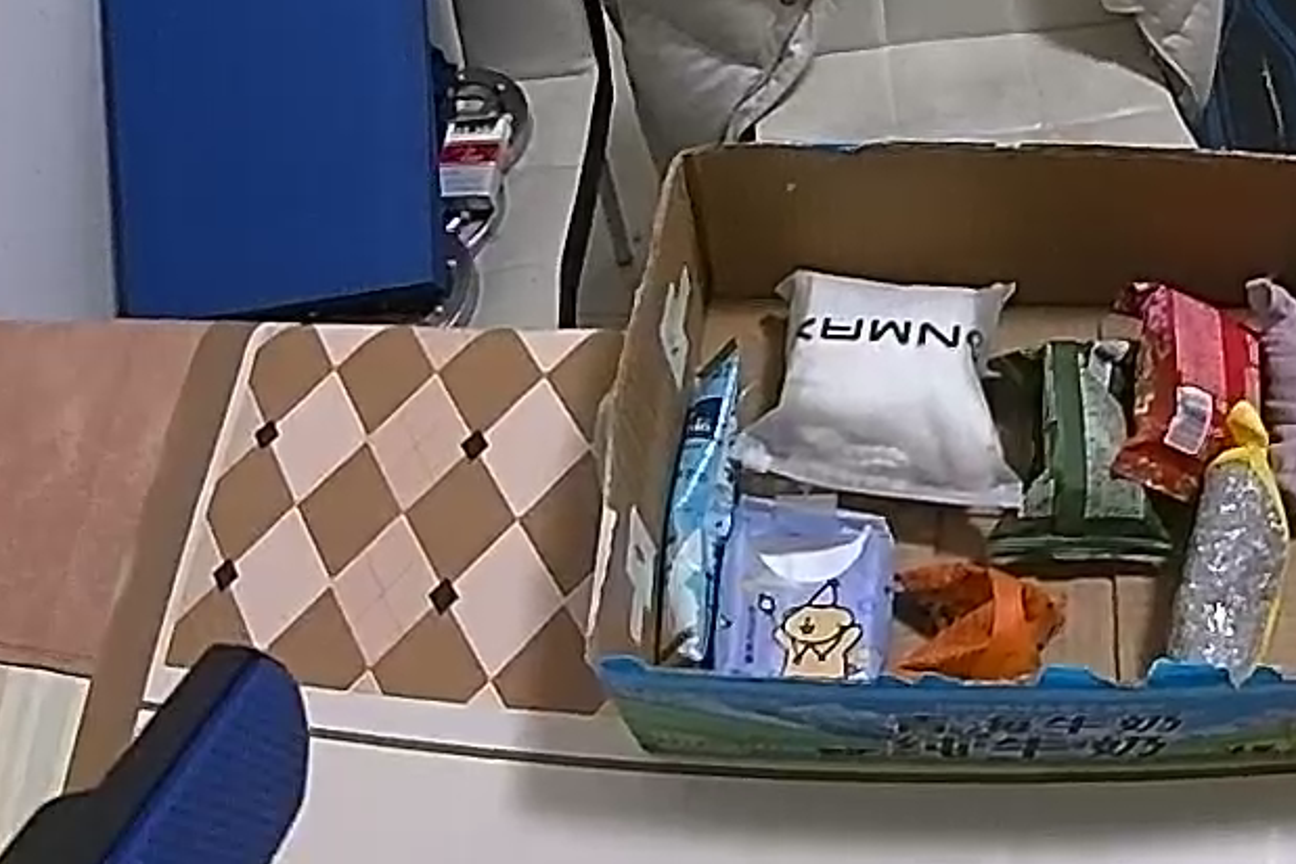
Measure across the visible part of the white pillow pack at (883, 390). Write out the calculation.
Real size ≈ 9.5 cm
Opposite edges: (877, 497), (890, 286)
Size in the image = sqrt((890 - 877)^2 + (497 - 286)^2) = 211 px
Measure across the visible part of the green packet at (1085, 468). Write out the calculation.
Real size ≈ 10.1 cm
Opposite edges: (1085, 342), (1085, 570)
Size in the image = 570 - 342 = 228 px
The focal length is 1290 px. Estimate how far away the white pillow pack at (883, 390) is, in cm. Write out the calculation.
Depth = focal length * real size / size in the image = 1290 * 9.5 / 211 = 58.1 cm
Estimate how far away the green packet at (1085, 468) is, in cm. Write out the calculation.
Depth = focal length * real size / size in the image = 1290 * 10.1 / 228 = 57.1 cm
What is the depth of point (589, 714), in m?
0.524
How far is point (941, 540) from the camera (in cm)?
56.2
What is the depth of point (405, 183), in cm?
100.9
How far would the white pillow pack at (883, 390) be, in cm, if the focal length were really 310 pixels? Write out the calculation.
Depth = focal length * real size / size in the image = 310 * 9.5 / 211 = 14.0 cm
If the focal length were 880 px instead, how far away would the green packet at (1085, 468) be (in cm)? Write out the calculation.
Depth = focal length * real size / size in the image = 880 * 10.1 / 228 = 39.0 cm
